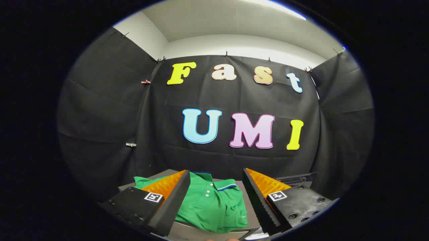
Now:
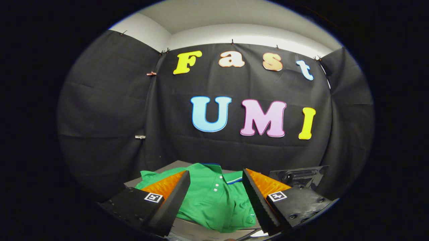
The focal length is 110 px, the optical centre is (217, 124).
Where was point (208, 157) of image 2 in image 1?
[198, 168]
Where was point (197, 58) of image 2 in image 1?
[191, 69]
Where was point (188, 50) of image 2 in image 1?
[183, 61]
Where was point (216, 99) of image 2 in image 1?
[207, 112]
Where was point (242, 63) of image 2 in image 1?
[234, 76]
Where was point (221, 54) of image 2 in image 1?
[214, 67]
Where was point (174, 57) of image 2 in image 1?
[169, 67]
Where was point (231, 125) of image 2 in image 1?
[221, 137]
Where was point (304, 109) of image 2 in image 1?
[292, 121]
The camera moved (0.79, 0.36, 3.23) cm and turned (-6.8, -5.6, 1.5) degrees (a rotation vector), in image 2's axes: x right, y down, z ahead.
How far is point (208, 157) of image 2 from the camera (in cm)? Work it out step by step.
In image 1: (198, 168)
Lens distortion: too large to triangulate
Estimated depth ≈ 96.5 cm
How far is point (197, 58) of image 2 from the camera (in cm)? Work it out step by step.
In image 1: (191, 69)
Lens distortion: too large to triangulate
Estimated depth ≈ 101.8 cm
